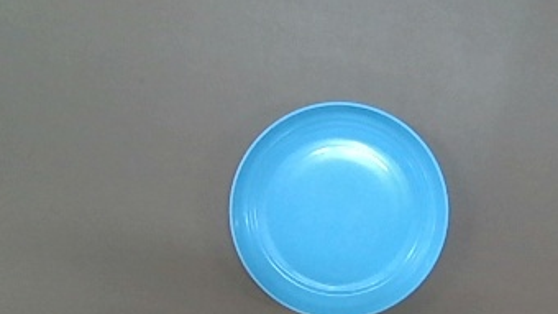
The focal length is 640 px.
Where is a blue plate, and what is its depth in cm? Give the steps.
Location: (338, 189)
Edge pixels: (230, 211), (447, 211)
Span in the image = 447 − 230 = 217 px
True span ≈ 19.6 cm
Depth = focal length × true span ÷ span in the image = 640 × 19.6 ÷ 217 = 57.8 cm
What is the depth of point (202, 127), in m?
0.58
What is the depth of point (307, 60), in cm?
57.3
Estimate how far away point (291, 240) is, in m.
0.59
